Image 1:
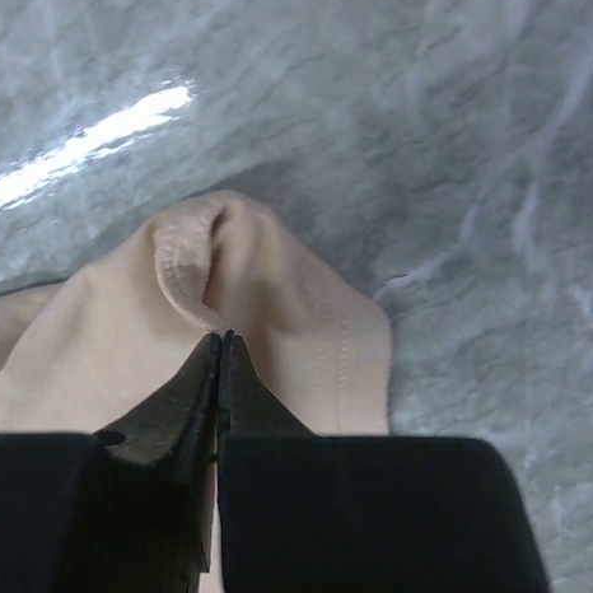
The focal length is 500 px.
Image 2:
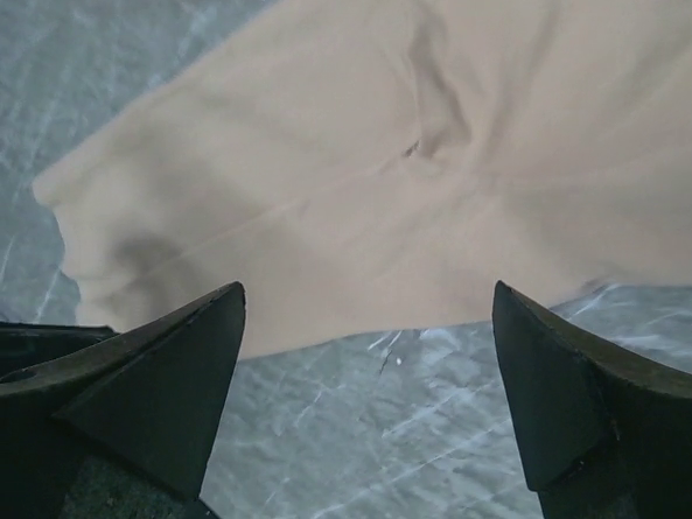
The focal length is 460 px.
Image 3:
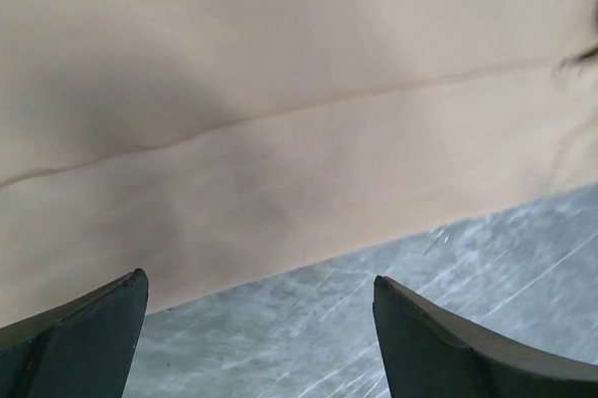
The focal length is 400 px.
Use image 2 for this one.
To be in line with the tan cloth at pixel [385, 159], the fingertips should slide 0.6 cm right.
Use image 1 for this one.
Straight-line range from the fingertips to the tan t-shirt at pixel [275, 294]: 2.7 cm.
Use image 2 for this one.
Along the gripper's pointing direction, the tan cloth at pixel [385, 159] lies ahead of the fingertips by 13.0 cm.
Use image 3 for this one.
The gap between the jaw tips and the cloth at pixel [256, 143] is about 7.8 cm.
